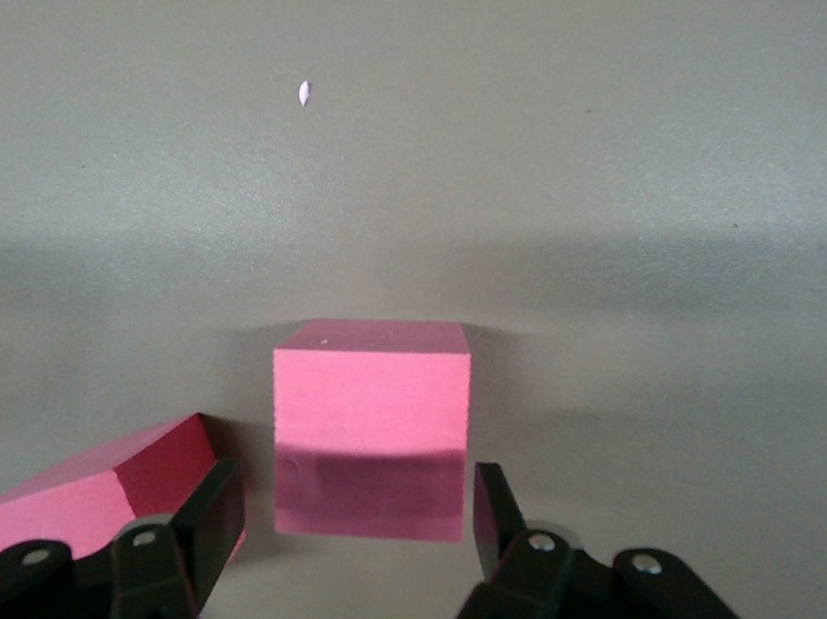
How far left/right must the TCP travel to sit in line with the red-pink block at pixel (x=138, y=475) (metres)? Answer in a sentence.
Lining my fingers up with the red-pink block at pixel (x=138, y=475) takes a sideways move of 0.077 metres left.
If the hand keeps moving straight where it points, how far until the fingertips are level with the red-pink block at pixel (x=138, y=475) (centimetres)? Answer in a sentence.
Projected onto the approach axis, the distance from the fingertips to the red-pink block at pixel (x=138, y=475) comes to 1.7 centimetres.
